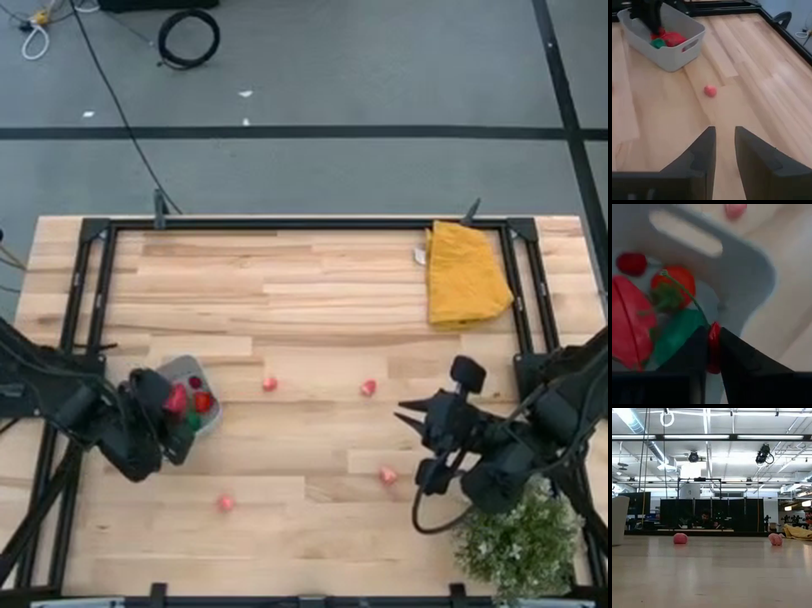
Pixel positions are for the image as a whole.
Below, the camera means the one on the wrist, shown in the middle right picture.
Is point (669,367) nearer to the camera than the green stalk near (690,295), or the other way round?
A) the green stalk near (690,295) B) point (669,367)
B

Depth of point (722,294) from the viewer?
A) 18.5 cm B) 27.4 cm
A

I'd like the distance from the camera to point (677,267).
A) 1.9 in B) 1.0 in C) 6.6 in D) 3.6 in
C

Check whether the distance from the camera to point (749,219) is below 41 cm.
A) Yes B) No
A

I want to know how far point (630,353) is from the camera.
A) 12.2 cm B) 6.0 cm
A

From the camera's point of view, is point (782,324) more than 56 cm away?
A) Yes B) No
B

